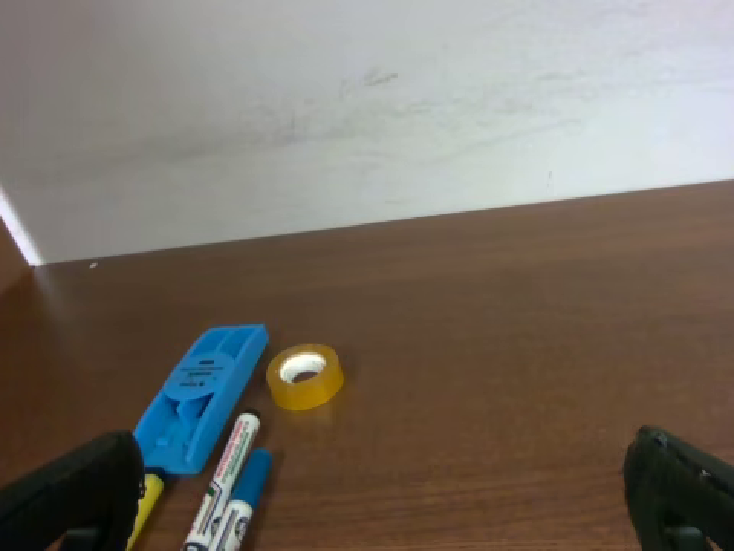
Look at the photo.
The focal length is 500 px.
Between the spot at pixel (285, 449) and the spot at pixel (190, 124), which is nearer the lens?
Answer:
The spot at pixel (285, 449).
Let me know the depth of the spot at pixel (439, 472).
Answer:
29.5 centimeters.
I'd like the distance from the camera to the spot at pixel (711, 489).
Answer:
6.8 centimeters.
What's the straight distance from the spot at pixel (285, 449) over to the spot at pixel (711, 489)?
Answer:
29.9 centimeters.
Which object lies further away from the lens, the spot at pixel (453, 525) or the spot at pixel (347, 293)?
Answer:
The spot at pixel (347, 293).
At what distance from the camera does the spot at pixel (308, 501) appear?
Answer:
29.5 centimeters.
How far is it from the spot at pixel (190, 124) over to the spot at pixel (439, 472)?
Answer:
49.6 centimeters.
